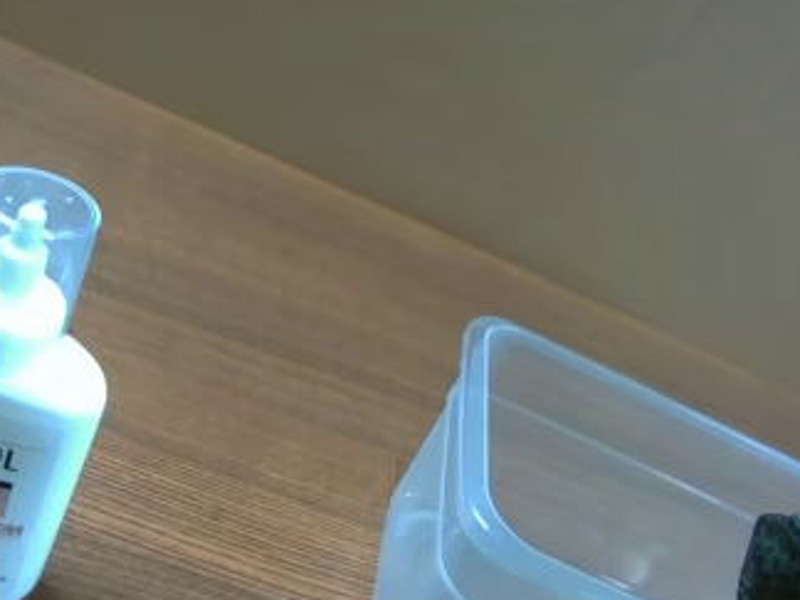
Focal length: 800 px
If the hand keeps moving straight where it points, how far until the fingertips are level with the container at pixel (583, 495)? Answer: 8 in.
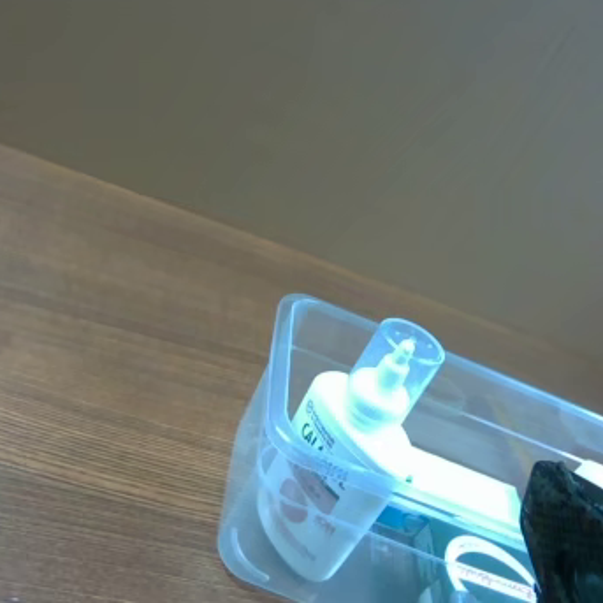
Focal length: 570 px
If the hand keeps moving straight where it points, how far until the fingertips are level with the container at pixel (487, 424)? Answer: 9 in.
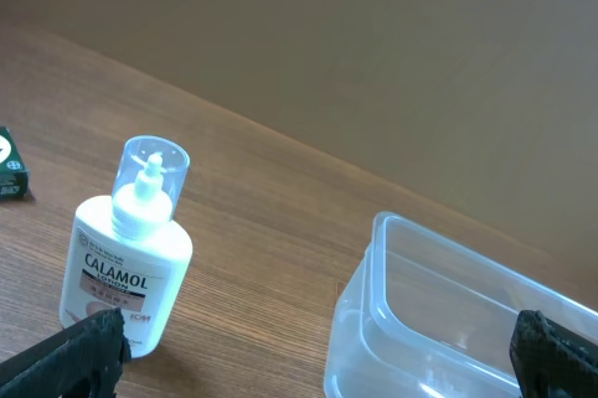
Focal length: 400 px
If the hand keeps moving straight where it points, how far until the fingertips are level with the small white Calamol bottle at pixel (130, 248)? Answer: 4 in.
